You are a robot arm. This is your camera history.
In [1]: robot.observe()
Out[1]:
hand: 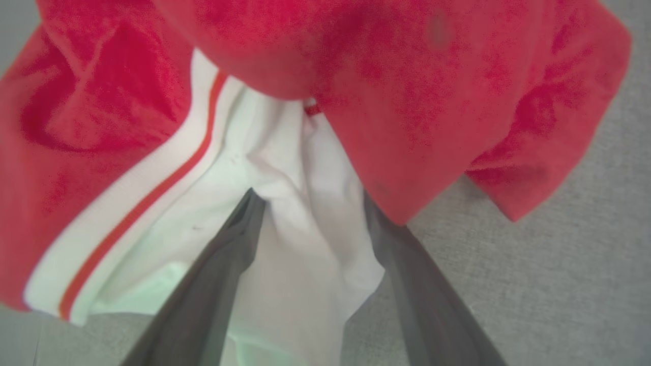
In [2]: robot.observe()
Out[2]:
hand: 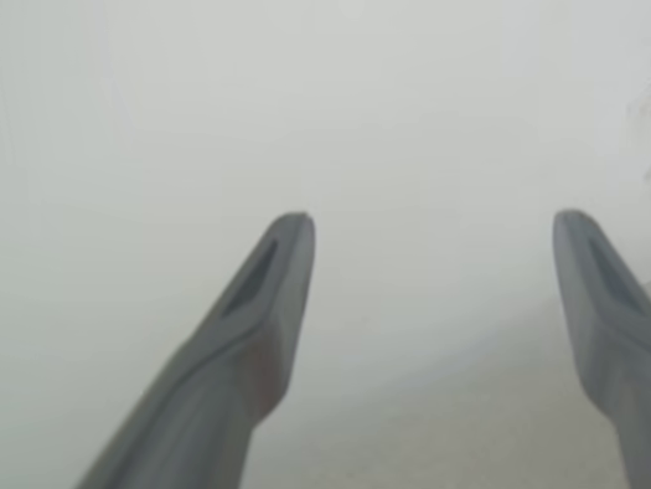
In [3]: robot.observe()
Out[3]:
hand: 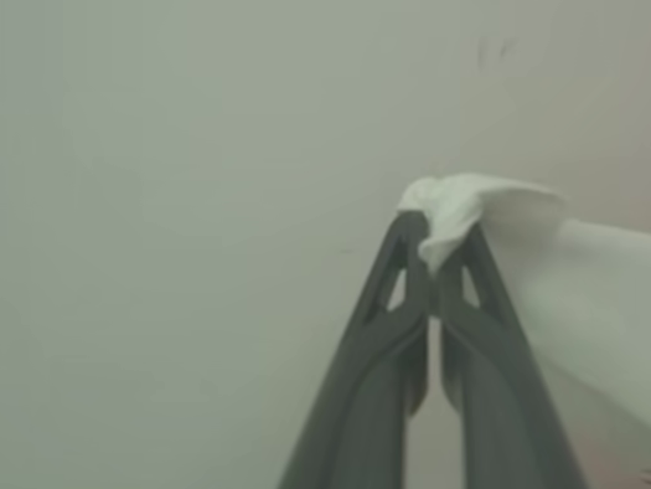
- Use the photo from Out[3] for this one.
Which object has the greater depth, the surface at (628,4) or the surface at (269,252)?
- the surface at (269,252)
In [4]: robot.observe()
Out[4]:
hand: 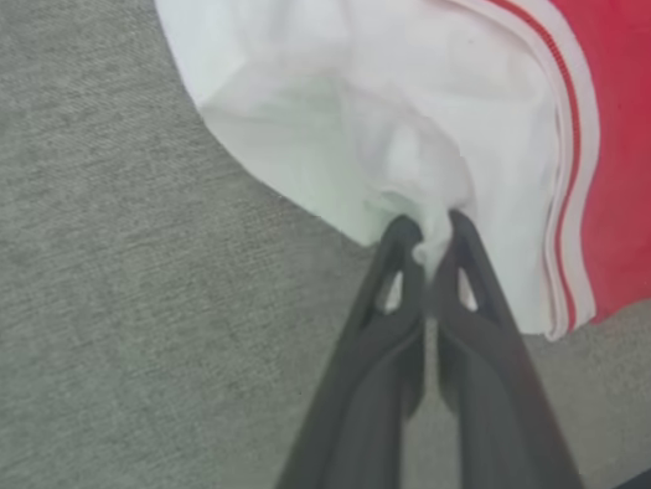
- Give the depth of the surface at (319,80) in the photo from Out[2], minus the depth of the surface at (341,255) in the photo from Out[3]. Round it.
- 15 cm
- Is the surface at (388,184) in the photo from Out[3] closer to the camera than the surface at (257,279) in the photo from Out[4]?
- no
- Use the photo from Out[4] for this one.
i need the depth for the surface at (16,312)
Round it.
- 16 cm
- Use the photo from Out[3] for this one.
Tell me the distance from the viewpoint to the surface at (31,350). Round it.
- 40 cm
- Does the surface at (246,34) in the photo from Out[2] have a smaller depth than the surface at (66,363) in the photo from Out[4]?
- no
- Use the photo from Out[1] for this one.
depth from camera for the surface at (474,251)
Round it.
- 11 cm
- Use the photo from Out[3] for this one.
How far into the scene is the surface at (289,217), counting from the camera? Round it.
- 34 cm
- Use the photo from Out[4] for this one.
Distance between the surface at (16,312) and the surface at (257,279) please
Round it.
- 5 cm
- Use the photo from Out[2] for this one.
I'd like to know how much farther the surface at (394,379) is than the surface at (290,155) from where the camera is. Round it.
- 11 cm
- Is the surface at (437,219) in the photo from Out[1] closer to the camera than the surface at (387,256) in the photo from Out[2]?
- yes
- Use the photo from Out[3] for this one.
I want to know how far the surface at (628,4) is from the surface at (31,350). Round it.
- 39 cm
